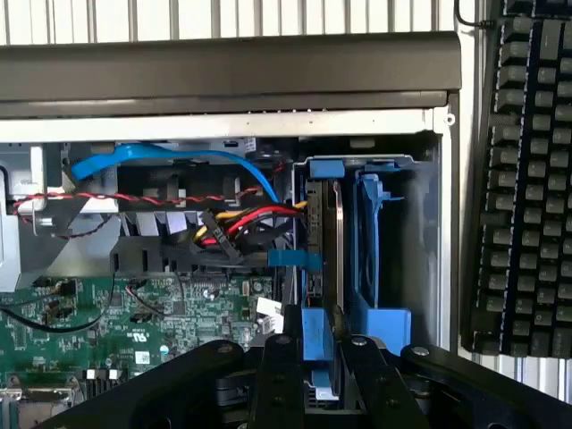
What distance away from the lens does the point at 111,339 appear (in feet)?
1.073

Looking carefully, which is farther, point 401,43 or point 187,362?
point 401,43

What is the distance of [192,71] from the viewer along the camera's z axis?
159mm

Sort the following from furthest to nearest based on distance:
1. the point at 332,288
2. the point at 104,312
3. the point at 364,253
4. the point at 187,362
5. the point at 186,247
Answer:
the point at 104,312 → the point at 186,247 → the point at 364,253 → the point at 332,288 → the point at 187,362

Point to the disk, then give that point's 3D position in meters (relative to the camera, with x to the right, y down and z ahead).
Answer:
(338, 254), at (0.027, 0.019, 0.182)

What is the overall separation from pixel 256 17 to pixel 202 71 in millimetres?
213

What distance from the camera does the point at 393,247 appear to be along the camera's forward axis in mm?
217

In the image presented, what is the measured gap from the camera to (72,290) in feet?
1.060

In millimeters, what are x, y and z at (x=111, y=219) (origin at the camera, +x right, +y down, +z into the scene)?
(-164, 1, 328)

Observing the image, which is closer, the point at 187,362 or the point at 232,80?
the point at 187,362

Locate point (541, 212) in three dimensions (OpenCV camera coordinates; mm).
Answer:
(214, -5, 291)

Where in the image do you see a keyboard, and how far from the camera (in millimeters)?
(528, 180), 292 millimeters

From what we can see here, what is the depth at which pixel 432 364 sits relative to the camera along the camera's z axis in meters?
0.096

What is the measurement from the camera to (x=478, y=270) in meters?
0.308

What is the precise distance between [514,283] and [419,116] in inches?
8.66

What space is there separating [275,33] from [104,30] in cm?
16.6

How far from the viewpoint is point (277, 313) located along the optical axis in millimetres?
255

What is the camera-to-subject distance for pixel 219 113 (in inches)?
6.36

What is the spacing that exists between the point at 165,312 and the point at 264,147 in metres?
0.213
